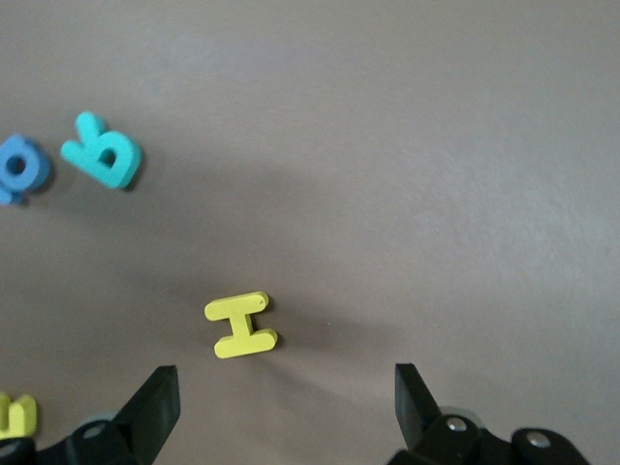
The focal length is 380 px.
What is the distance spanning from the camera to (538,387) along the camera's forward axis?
189 mm

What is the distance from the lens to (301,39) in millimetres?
179

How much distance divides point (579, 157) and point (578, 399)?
121 mm

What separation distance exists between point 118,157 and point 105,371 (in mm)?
115

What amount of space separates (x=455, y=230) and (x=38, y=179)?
0.21 metres

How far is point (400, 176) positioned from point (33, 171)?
18.2 cm

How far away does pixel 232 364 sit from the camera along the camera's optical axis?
197mm

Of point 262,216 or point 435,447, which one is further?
point 262,216

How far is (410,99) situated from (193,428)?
0.20 metres

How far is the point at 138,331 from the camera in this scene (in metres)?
0.20

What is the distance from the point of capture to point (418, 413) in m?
0.12

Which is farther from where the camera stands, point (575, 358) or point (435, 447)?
point (575, 358)

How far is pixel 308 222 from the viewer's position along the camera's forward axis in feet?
0.61

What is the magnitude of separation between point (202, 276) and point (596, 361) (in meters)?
0.20

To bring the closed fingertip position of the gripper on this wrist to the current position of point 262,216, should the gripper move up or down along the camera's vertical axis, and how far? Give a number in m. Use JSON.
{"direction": "up", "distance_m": 0.068}

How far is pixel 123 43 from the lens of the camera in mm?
184

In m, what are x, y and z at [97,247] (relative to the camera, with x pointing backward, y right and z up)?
(-0.195, -0.113, -0.007)

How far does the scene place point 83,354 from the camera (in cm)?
20.2

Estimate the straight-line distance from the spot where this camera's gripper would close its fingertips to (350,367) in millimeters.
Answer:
44

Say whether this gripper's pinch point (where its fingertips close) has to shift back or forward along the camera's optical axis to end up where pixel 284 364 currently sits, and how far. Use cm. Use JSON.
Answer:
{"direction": "forward", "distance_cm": 3.2}

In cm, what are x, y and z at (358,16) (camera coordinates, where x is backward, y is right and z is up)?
(-17.7, 2.2, 10.3)

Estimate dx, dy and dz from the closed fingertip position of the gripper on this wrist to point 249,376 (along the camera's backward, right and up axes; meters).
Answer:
(-0.033, -0.022, -0.015)

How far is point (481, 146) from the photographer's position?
17.9 centimetres

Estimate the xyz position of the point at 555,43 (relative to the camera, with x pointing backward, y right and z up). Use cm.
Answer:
(-17.3, 11.3, 8.9)

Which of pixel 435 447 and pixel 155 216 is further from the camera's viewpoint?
pixel 155 216
